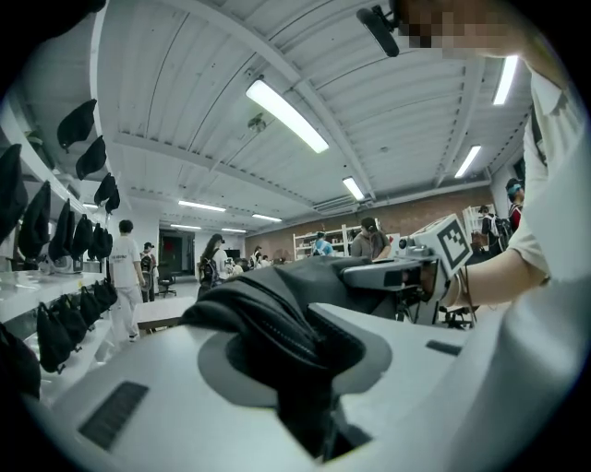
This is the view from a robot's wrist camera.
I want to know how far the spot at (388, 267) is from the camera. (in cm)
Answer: 15.5 cm.
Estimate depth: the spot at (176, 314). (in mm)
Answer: 932 mm.
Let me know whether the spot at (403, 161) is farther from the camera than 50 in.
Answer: Yep.
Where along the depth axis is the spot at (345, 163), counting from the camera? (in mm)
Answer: 2533 mm.
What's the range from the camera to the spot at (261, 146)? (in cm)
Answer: 197.8 cm.
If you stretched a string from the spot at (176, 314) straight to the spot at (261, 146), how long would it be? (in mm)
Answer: 2459 mm.
